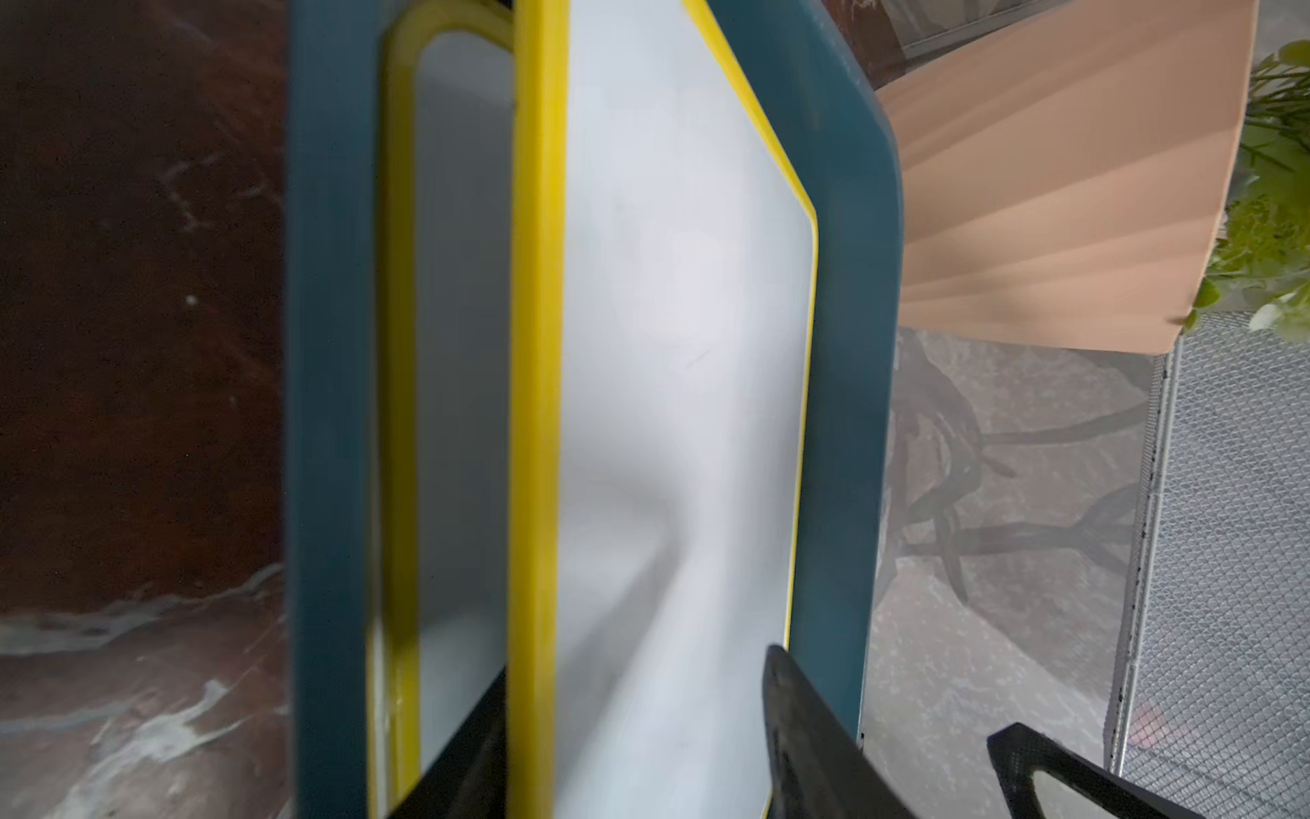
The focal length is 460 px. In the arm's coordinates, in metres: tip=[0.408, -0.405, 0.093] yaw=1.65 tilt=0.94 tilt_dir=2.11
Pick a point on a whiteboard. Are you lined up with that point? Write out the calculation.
Whiteboard: pixel (673, 321)
Going straight down, the gripper lands at: (631, 655)
Error right in the image: about 0.011 m
Error up in the image: about 0.067 m
Image right, in the arm's axes = (cos(yaw), sin(yaw)) = (cos(1.65), sin(1.65)) = (-0.079, 0.997)
Image up, in the arm's axes = (-sin(yaw), cos(yaw)) = (-0.997, -0.079)
Move = error right * image right + error up * image up = 0.011 * (-0.079, 0.997) + 0.067 * (-0.997, -0.079) = (-0.068, 0.006) m
Goal = tip + move = (0.408, -0.405) + (-0.068, 0.006) = (0.340, -0.399) m
Length of the move = sqrt((-0.068)^2 + 0.006^2) = 0.068 m
Lined up (within 0.02 m)? 0.068 >= 0.02, so no
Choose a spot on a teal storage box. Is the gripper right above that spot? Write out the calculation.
Teal storage box: pixel (843, 356)
Going straight down, the gripper lands at: (631, 655)
Error right in the image: about 0.191 m
Error up in the image: about 0.060 m
Image right, in the arm's axes = (cos(yaw), sin(yaw)) = (cos(1.65), sin(1.65)) = (-0.079, 0.997)
Image up, in the arm's axes = (-sin(yaw), cos(yaw)) = (-0.997, -0.079)
Move = error right * image right + error up * image up = 0.191 * (-0.079, 0.997) + 0.060 * (-0.997, -0.079) = (-0.075, 0.186) m
Goal = tip + move = (0.408, -0.405) + (-0.075, 0.186) = (0.333, -0.219) m
Length of the move = sqrt((-0.075)^2 + 0.186^2) = 0.201 m
Lined up (within 0.02 m)? 0.201 >= 0.02, so no
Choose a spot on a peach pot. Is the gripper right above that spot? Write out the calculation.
Peach pot: pixel (1063, 179)
Going straight down, the gripper lands at: (631, 655)
Error right in the image: about 0.245 m
Error up in the image: about 0.142 m
Image right, in the arm's axes = (cos(yaw), sin(yaw)) = (cos(1.65), sin(1.65)) = (-0.079, 0.997)
Image up, in the arm's axes = (-sin(yaw), cos(yaw)) = (-0.997, -0.079)
Move = error right * image right + error up * image up = 0.245 * (-0.079, 0.997) + 0.142 * (-0.997, -0.079) = (-0.161, 0.233) m
Goal = tip + move = (0.408, -0.405) + (-0.161, 0.233) = (0.247, -0.172) m
Length of the move = sqrt((-0.161)^2 + 0.233^2) = 0.283 m
Lined up (within 0.02 m)? 0.283 >= 0.02, so no
